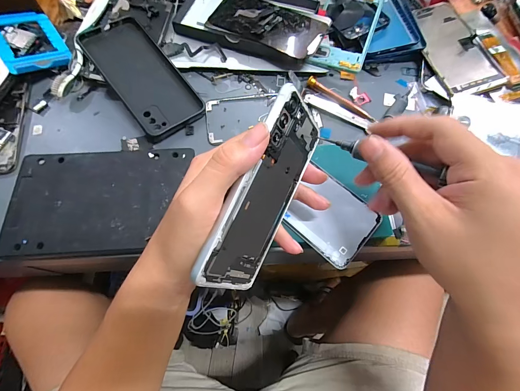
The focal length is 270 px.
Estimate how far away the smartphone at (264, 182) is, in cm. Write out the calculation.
Edges: (296, 88), (201, 286)
True size parallel to the image plane ≈ 17.1 cm
Size in the image = √((296 − 201)² + (286 − 88)²) = 220 px
Distance = focal length × true size / size in the image = 270 × 17.1 / 220 = 21.0 cm
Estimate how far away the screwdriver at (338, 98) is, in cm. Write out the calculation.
Edges: (307, 79), (372, 122)
True size parallel to the image plane ≈ 9.8 cm
Size in the image = √((372 − 307)² + (122 − 79)²) = 78 px
Distance = focal length × true size / size in the image = 270 × 9.8 / 78 = 33.9 cm
